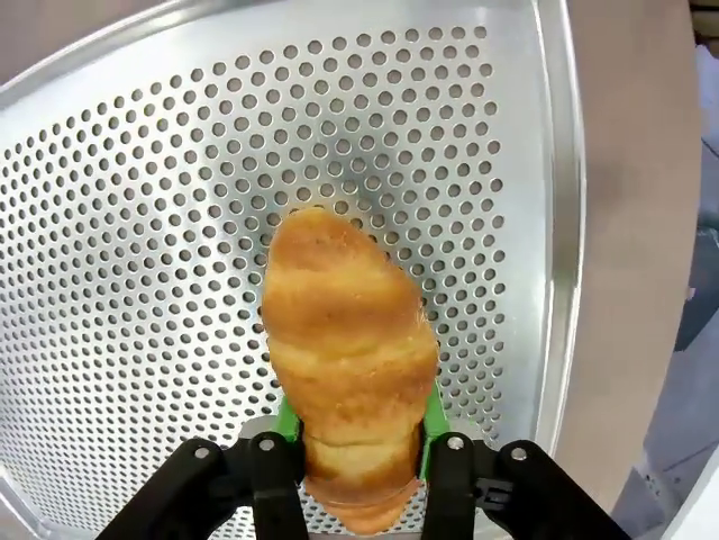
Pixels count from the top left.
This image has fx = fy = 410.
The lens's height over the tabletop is 14.0 cm.
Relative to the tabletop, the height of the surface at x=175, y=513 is 8.7 cm.
